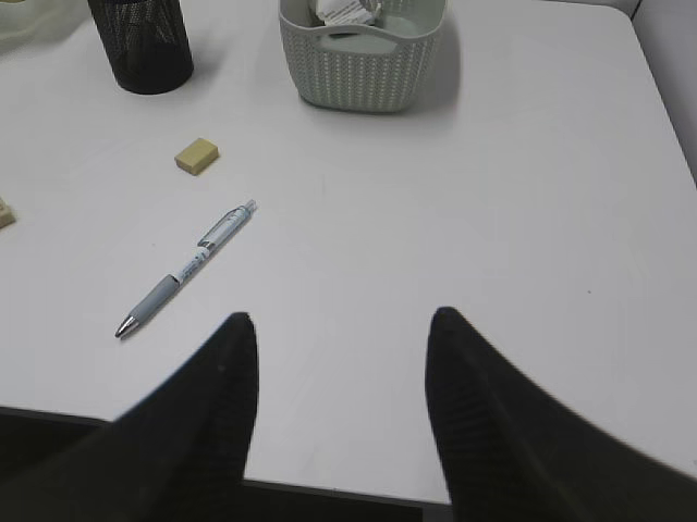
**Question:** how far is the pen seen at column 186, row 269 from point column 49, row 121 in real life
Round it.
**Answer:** 0.23m.

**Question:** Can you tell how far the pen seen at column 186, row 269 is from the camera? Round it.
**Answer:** 0.40m.

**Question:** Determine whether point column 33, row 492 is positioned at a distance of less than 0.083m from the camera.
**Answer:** Yes.

